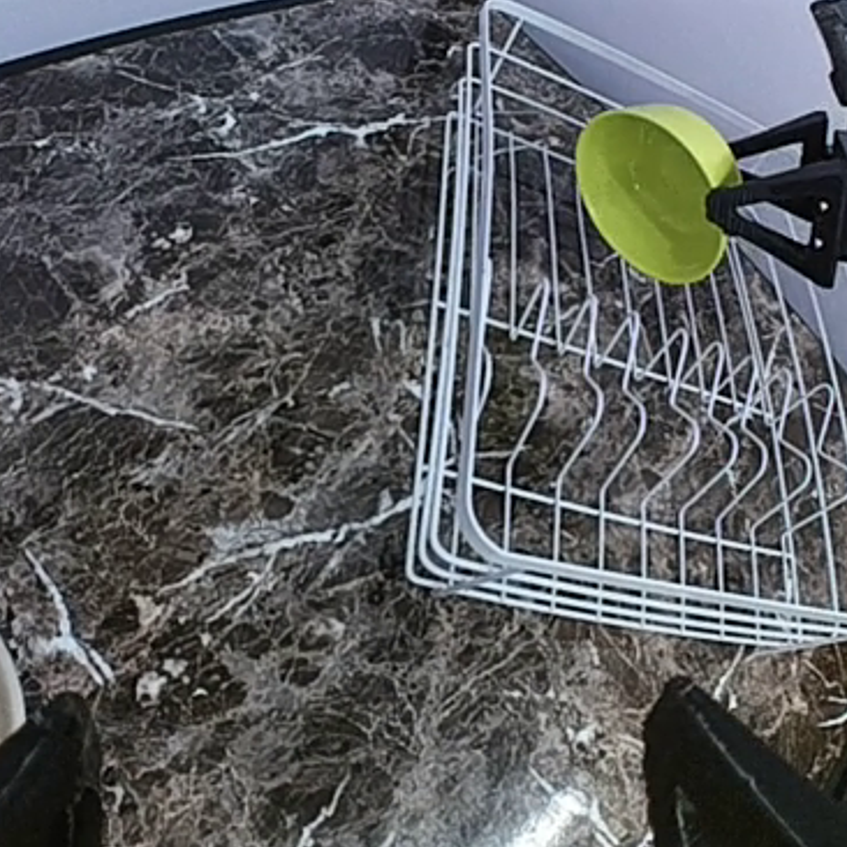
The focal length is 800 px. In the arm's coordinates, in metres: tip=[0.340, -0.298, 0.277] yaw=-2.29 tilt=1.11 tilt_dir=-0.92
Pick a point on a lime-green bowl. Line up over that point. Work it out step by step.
Lime-green bowl: pixel (651, 160)
Spot straight below the gripper: (152, 794)
Offset right in the image ≈ 0.222 m
Offset up in the image ≈ 0.318 m
Image right, in the arm's axes = (cos(yaw), sin(yaw)) = (cos(-2.29), sin(-2.29)) = (-0.659, -0.752)
Image up, in the arm's axes = (-sin(yaw), cos(yaw)) = (0.752, -0.659)
Move = offset right × image right + offset up × image up = 0.222 × (-0.659, -0.752) + 0.318 × (0.752, -0.659) = (0.093, -0.377) m
New position = tip + move = (0.340, -0.298) + (0.093, -0.377) = (0.433, -0.675) m
Length of the move = √(0.093² + (-0.377)²) = 0.388 m
Already lined up (within 0.02 m)? 0.388 ≥ 0.02, so no
